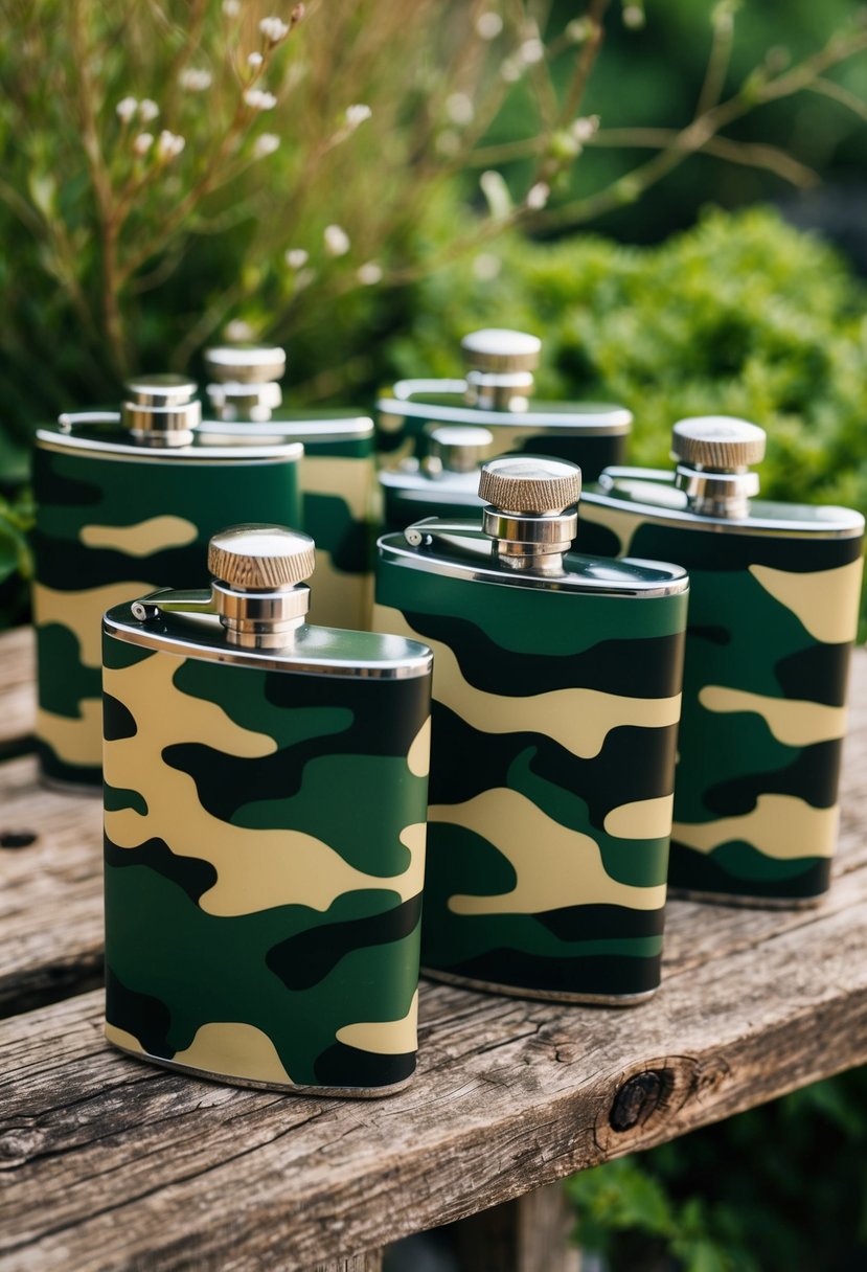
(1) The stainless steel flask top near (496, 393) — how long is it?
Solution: around 80 millimeters
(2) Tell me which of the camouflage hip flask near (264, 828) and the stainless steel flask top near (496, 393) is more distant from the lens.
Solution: I think the stainless steel flask top.
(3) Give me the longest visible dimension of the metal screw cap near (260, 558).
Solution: About 26 millimeters.
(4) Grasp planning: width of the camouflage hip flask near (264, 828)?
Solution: 80 millimeters or so.
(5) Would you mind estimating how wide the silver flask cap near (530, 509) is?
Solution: 25 millimeters, roughly.
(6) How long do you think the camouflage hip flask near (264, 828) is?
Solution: Around 142 millimeters long.
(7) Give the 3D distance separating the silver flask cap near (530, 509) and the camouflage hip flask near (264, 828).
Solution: Just about 108 millimeters.
